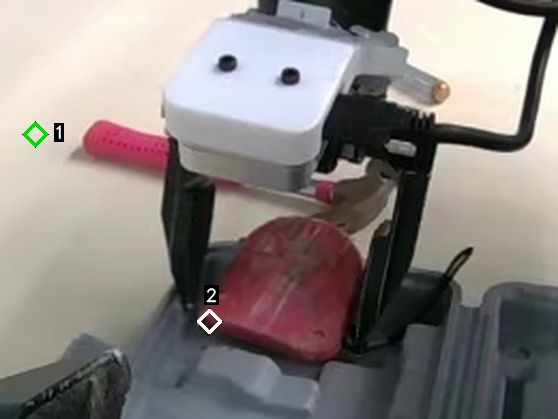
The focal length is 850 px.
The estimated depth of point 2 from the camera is 33.6 centimeters.
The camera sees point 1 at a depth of 51.0 centimeters.
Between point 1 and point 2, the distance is 22.6 centimeters.
